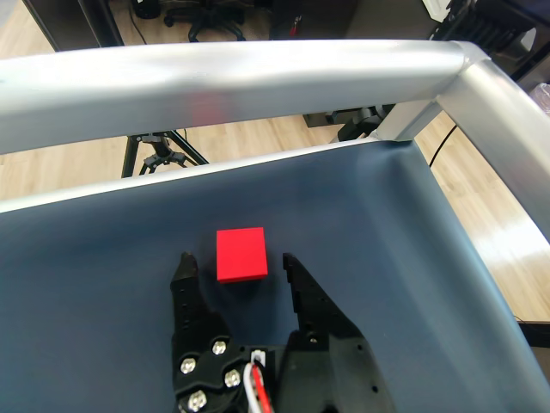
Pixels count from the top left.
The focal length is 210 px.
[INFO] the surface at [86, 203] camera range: 15.2cm
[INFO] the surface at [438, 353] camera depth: 14.5cm
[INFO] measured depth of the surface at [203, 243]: 15.2cm
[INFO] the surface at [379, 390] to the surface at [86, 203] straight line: 19.6cm
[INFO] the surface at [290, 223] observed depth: 16.4cm
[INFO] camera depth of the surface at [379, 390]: 6.5cm
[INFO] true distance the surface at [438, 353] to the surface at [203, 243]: 18.1cm
